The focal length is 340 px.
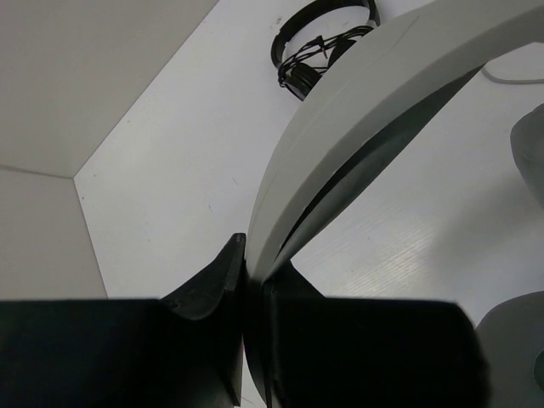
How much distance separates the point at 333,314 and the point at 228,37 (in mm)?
634

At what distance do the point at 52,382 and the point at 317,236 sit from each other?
42.7 centimetres

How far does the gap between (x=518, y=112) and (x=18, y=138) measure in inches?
31.52

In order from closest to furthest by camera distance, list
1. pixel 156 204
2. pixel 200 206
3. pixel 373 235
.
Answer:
pixel 373 235
pixel 200 206
pixel 156 204

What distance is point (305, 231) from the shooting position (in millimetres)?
90

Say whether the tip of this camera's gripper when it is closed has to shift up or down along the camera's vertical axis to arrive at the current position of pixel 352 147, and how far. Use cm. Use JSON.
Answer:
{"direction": "up", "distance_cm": 3.0}

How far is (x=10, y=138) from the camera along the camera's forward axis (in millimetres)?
625

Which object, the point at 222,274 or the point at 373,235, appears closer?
the point at 222,274

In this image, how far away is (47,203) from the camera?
0.696 meters

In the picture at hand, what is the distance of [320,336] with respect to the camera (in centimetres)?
3.1

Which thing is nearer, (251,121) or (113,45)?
(251,121)

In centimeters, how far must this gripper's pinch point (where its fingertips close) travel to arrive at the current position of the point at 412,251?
29.2

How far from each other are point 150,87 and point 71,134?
0.192 meters

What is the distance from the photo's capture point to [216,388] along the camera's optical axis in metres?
0.066

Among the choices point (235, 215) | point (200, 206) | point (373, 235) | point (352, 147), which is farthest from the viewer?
point (200, 206)

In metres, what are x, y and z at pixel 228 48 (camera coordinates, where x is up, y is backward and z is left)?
(0.277, -0.578, 0.076)

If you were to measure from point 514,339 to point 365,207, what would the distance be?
275 mm

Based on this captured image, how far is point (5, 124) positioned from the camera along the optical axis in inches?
23.54

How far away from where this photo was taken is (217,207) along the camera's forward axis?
21.40 inches

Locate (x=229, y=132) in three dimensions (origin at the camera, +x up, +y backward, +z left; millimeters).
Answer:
(123, -551, 69)

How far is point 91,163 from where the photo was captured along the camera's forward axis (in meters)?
0.752

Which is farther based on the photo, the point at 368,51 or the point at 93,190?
the point at 93,190

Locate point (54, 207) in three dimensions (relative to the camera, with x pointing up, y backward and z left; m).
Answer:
(-0.002, -0.704, 0.462)

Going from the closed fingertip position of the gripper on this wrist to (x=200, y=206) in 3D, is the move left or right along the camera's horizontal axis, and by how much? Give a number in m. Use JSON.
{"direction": "left", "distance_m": 0.115}

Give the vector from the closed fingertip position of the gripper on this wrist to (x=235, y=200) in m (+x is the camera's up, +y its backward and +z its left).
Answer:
(0.027, -0.377, 0.051)

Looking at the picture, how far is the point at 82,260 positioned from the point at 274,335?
2.472 feet

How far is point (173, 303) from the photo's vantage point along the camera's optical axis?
0.072 m
